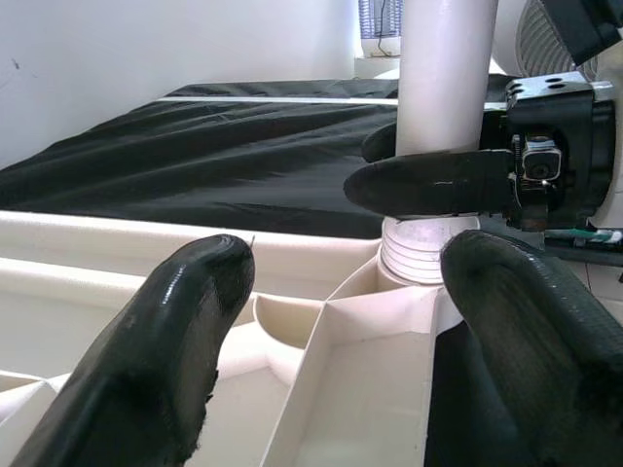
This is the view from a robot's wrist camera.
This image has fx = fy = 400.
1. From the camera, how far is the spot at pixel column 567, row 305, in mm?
62
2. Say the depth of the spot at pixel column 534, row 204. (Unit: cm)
14.3
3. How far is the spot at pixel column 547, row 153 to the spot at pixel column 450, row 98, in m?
0.038
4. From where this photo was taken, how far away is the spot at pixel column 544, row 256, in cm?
7.3
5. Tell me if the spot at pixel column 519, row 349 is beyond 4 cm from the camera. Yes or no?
Yes.
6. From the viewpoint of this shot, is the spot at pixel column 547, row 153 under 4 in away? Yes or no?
No.
